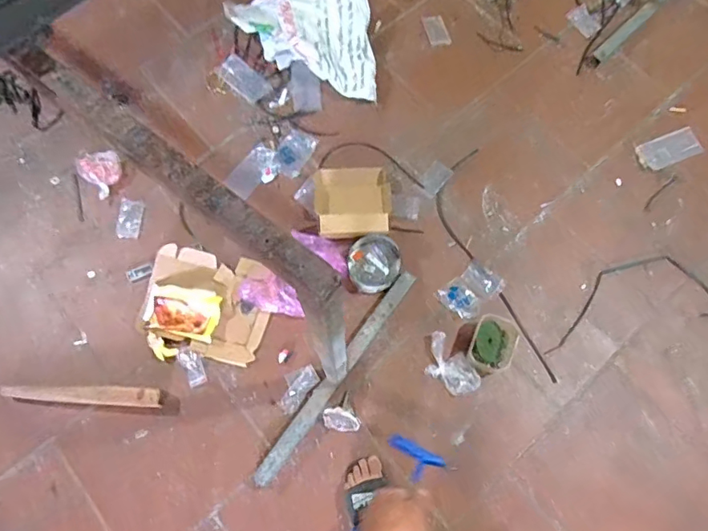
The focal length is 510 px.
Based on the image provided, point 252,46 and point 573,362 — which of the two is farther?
point 252,46

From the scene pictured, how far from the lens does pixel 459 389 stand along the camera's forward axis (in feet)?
4.201

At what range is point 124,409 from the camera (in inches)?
50.43

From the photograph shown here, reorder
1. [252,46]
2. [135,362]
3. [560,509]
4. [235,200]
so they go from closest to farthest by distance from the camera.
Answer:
[235,200], [560,509], [135,362], [252,46]

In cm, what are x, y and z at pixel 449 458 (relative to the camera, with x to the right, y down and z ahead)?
(23.5, 47.4, 124.1)

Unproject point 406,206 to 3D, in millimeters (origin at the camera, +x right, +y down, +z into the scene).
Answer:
(152, -169, 1443)

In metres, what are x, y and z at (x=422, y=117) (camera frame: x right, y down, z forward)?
(0.213, -0.456, 1.553)

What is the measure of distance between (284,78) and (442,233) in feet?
2.306

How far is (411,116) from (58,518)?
1.409 metres

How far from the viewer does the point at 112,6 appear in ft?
5.513

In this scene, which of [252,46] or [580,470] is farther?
[252,46]

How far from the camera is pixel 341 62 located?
1545mm

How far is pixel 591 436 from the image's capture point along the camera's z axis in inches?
49.88

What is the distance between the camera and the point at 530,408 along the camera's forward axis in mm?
1281

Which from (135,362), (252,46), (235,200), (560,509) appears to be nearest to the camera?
(235,200)

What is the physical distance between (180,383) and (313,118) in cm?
85.9

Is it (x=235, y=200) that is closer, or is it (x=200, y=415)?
(x=235, y=200)

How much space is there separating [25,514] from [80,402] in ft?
0.910

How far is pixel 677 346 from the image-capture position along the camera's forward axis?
52.31 inches

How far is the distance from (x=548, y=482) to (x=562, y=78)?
1193mm

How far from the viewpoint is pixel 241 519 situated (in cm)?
119.1

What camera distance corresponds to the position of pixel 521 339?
4.324 ft

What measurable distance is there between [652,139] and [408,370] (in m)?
1.007
